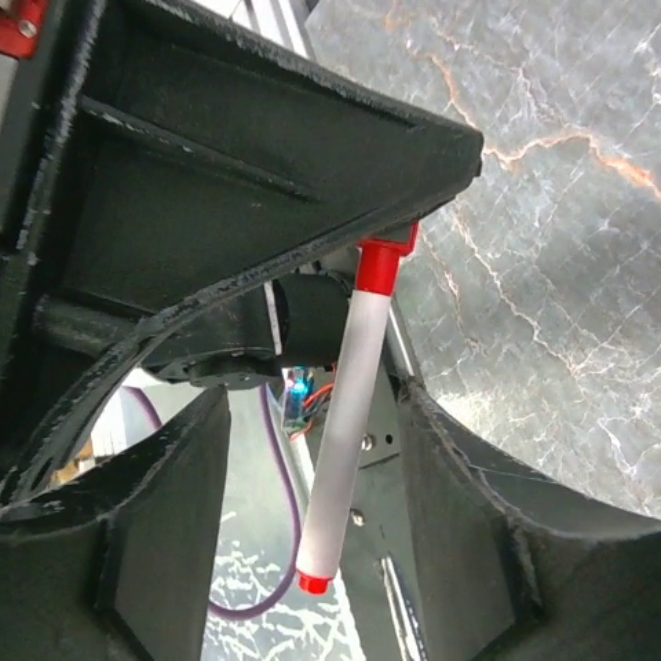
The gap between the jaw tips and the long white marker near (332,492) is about one inch.
